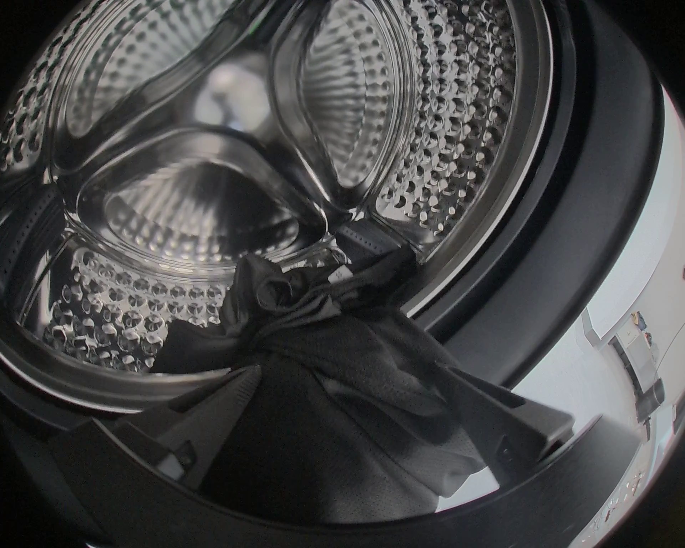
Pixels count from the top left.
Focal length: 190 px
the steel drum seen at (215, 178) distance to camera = 17.6 cm.
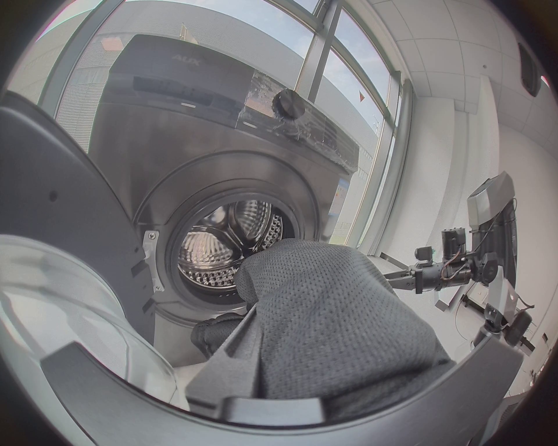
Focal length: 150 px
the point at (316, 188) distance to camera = 35.7 cm.
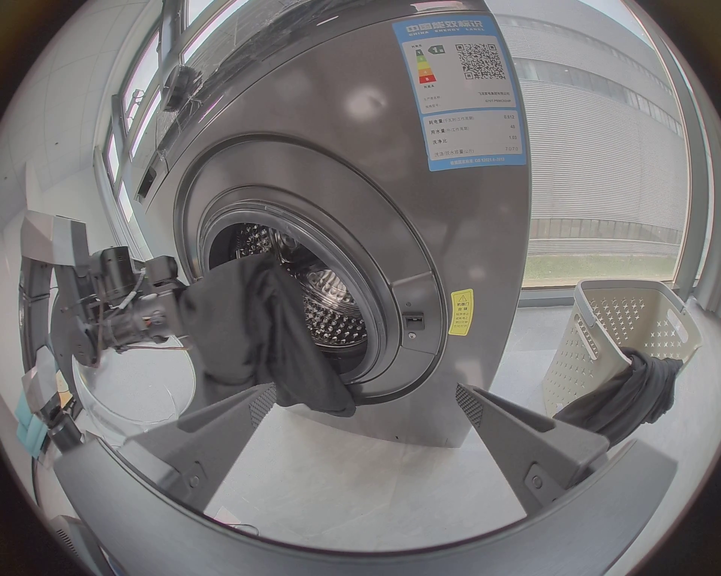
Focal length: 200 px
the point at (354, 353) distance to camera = 35.4 cm.
